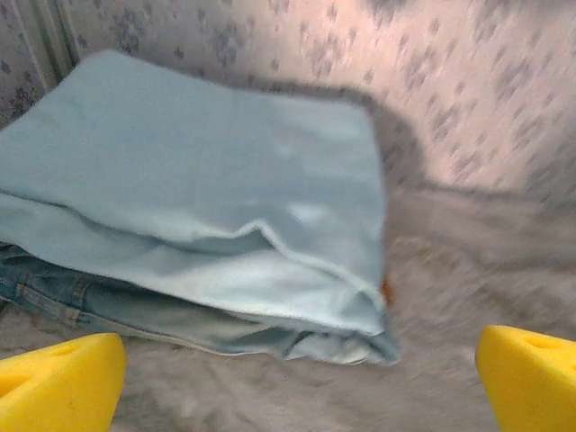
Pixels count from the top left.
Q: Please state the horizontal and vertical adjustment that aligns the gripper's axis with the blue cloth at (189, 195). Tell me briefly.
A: Go 85 mm left and 34 mm down.
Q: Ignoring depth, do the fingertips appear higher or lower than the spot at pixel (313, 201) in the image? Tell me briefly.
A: The fingertips are lower in the image.
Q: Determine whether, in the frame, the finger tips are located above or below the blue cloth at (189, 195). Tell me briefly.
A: The finger tips appear below the blue cloth at (189, 195) in the frame.
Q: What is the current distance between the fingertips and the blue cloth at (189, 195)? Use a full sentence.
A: The distance from the fingertips to the blue cloth at (189, 195) is 210 mm.
